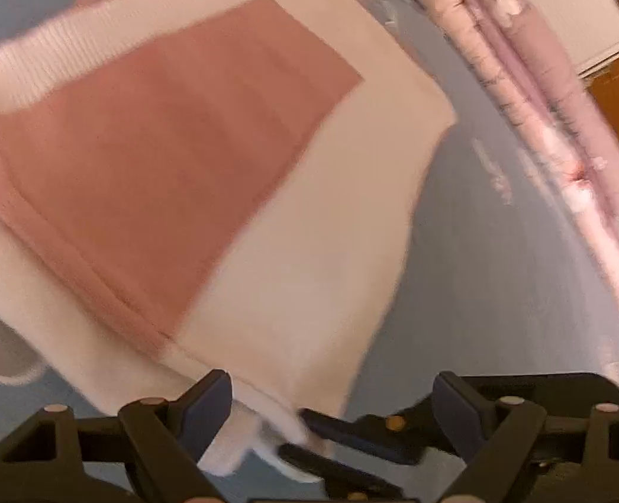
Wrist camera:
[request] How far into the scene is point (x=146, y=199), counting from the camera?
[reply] It's roughly 18.4 centimeters from the lens.
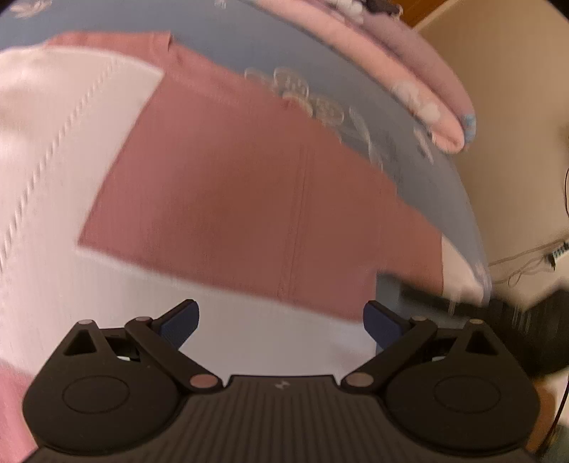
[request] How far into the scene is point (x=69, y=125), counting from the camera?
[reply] It's roughly 16.0 centimeters from the lens.
